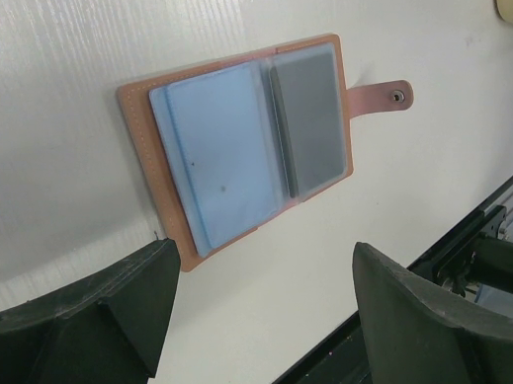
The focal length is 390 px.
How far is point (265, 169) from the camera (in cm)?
23.9
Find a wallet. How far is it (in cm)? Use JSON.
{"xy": [242, 136], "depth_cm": 22.2}
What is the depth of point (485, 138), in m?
0.470
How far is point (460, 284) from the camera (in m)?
0.490
